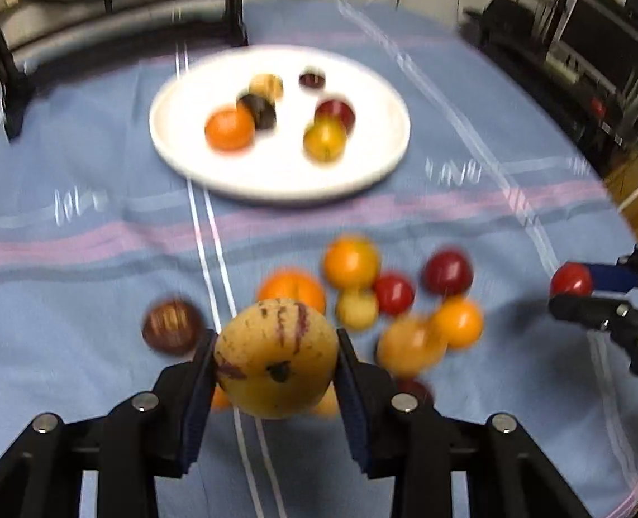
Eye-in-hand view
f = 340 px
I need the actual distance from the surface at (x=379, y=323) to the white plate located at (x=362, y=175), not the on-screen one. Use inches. Approx. 4.4 inches.
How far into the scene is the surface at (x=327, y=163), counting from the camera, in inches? Approx. 11.5 inches.
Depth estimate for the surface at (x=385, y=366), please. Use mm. Approx. 202 millimetres.
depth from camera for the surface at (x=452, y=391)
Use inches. Approx. 8.4 inches.
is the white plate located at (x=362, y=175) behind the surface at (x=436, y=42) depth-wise No.
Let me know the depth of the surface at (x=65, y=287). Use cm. Approx. 20.8 centimetres.
